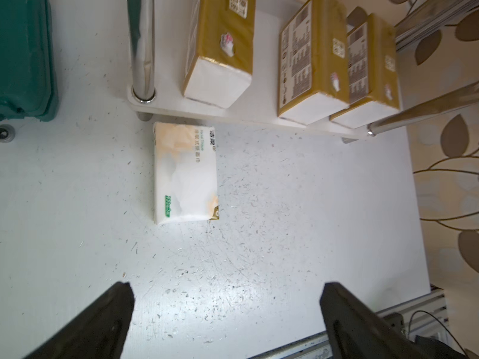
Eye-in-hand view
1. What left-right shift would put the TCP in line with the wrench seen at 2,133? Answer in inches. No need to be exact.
left 11 inches
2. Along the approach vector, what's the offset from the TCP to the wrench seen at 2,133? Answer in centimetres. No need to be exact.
19 centimetres
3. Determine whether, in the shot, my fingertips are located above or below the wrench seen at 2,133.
below
